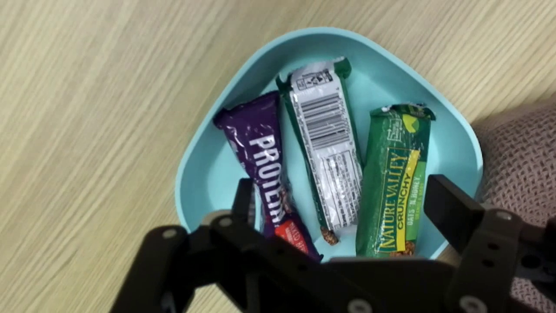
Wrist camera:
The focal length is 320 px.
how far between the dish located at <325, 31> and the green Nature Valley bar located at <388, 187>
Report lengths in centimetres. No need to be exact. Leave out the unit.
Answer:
10
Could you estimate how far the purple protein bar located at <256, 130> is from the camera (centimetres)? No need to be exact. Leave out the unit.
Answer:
20
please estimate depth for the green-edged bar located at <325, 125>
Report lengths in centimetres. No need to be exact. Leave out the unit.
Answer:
20
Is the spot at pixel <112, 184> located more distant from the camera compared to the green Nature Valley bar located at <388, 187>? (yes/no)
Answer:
Yes.
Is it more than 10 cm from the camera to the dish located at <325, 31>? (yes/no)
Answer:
Yes.
